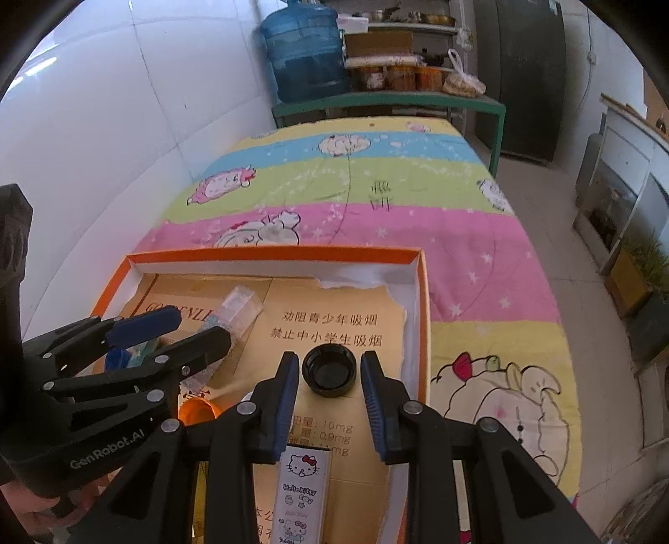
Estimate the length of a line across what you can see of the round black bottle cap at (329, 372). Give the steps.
True size ≈ 3.1 cm
Opposite edges: (329, 343), (329, 397)
Size in the image = 397 − 343 = 54 px
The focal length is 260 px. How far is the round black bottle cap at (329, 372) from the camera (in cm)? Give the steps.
Distance from the camera = focal length × true size / size in the image = 260 × 3.1 / 54 = 14.9 cm
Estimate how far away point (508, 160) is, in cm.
134.8
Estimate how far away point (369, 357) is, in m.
0.11
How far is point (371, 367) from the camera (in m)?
0.10
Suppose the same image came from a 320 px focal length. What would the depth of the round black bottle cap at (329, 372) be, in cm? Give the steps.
Distance from the camera = focal length × true size / size in the image = 320 × 3.1 / 54 = 18.4 cm
